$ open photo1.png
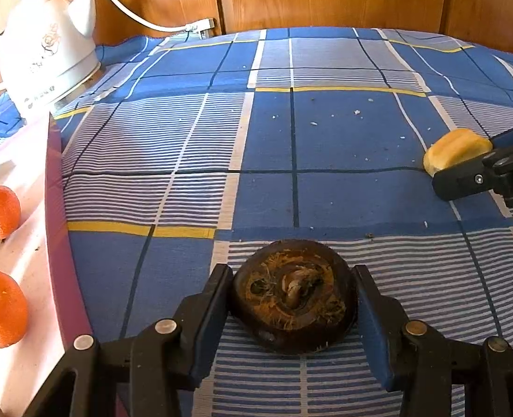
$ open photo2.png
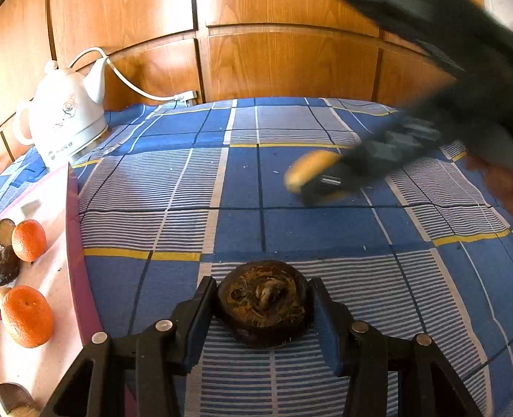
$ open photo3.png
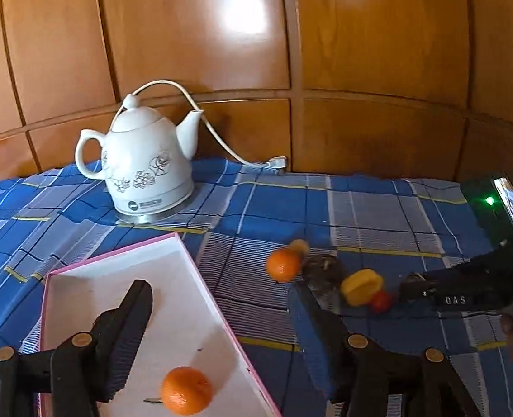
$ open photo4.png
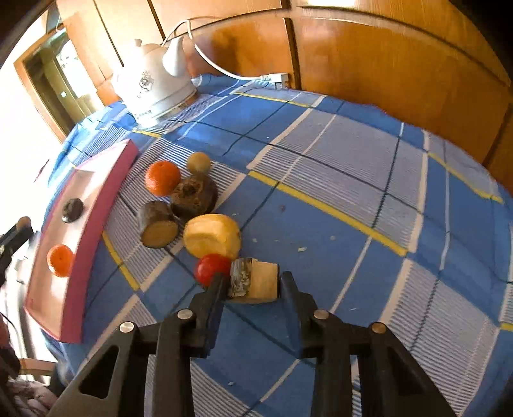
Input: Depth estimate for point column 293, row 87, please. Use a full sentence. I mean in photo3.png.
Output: Point column 293, row 87 lies at roughly 48.8 centimeters from the camera.
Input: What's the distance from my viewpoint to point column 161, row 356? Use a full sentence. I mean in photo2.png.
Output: The distance between the lens and point column 161, row 356 is 5.3 centimeters.
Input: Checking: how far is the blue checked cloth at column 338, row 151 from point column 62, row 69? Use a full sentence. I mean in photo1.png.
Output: The distance from the blue checked cloth at column 338, row 151 to point column 62, row 69 is 34.9 centimeters.
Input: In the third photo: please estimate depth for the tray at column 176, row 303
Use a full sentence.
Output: The depth at the tray at column 176, row 303 is 28.2 centimeters.
